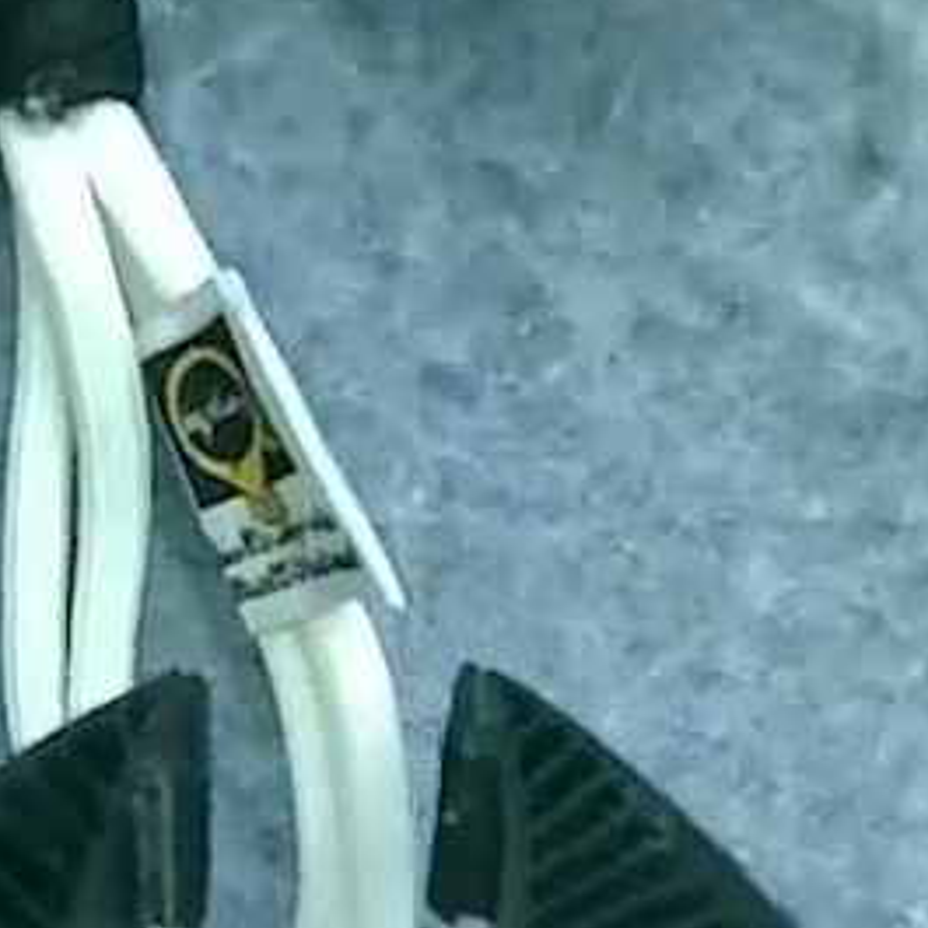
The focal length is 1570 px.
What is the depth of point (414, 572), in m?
0.140
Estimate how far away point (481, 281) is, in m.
0.134
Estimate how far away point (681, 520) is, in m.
0.137
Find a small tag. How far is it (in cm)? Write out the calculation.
Pixel: (278, 509)
Opposite edges: (175, 306), (325, 607)
Span in the image = √((325 − 175)² + (607 − 306)²) = 336 px
Real span ≈ 2.7 cm
Depth = focal length × real span ÷ span in the image = 1570 × 2.7 ÷ 336 = 12.6 cm
